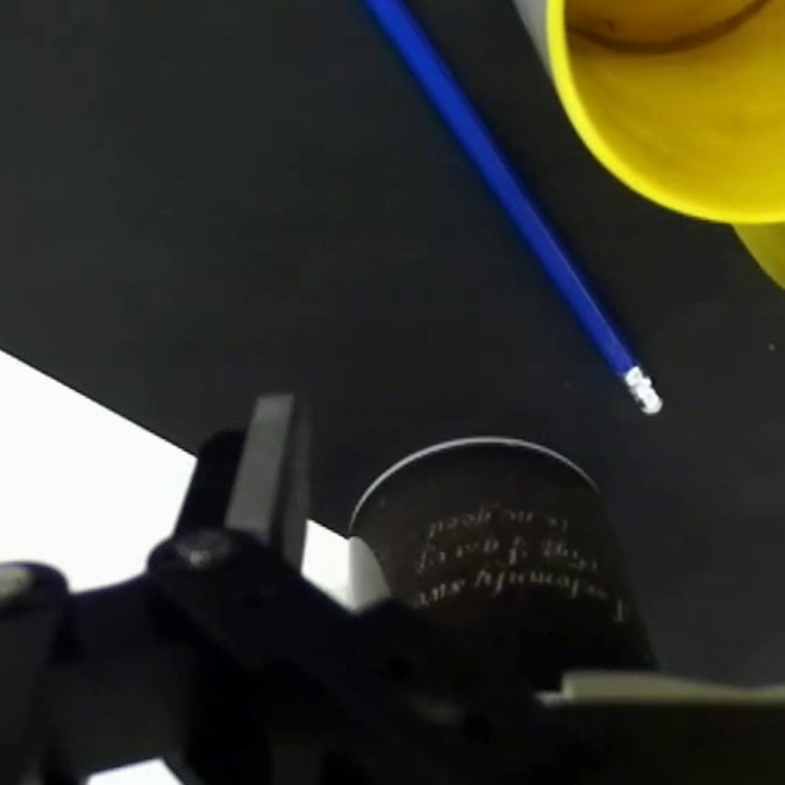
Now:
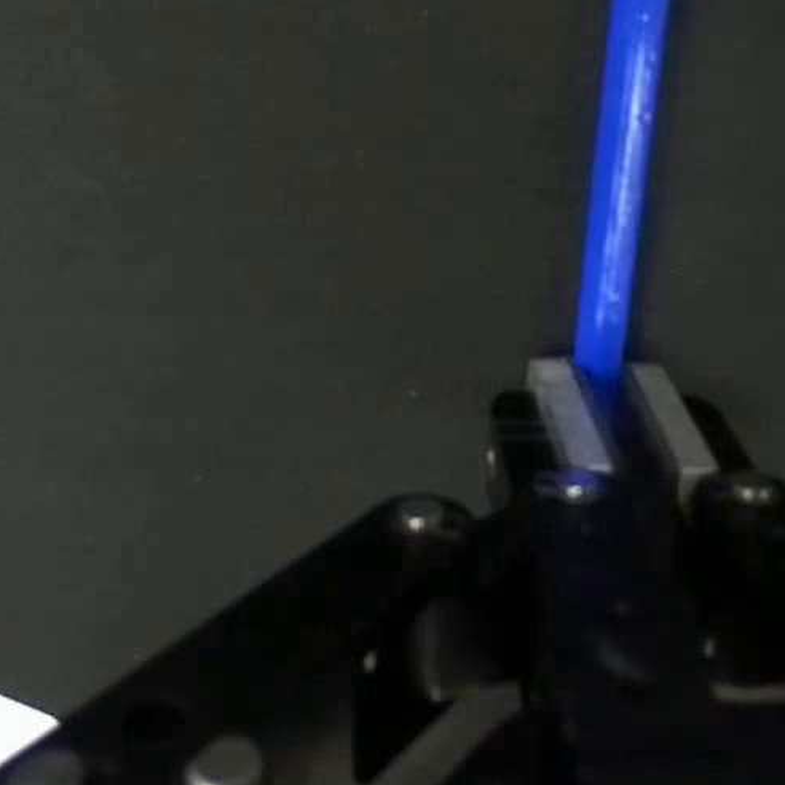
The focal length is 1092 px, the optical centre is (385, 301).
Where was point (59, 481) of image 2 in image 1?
[176, 266]
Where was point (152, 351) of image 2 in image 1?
[250, 193]
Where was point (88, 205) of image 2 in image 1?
[232, 104]
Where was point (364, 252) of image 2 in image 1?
[381, 148]
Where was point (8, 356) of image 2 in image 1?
[164, 187]
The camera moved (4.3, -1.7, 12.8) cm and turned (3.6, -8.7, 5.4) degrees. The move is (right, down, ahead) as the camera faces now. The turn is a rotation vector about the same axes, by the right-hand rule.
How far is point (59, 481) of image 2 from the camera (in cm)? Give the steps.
Match in image 1: (176, 266)
Lens distortion: small
With the camera's turn undone = (176, 266) rotated by (-3.6, 8.7, -5.4) degrees = (345, 346)
Parallax in x = 345 - 59 = 286 px
Pixels from centre = 345 - 385 = -40 px
Depth = (focal length · move right - pixels from centre · move ahead) / parallax = (1092 · 4.3 - (-40) · 12.8) / 286 = (4695.6 - (-512)) / 286 = 5207.6 / 286 = 18.2 cm
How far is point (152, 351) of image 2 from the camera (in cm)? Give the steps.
Match in image 1: (250, 193)
Lens distortion: small
With the camera's turn undone = (250, 193) rotated by (-3.6, 8.7, -5.4) degrees = (410, 268)
Parallax in x = 410 - 152 = 258 px
Pixels from centre = 410 - 385 = 25 px
Depth = (focal length · move right - pixels from centre · move ahead) / parallax = (1092 · 4.3 - 25 · 12.8) / 258 = (4695.6 - 320) / 258 = 4375.6 / 258 = 17.0 cm
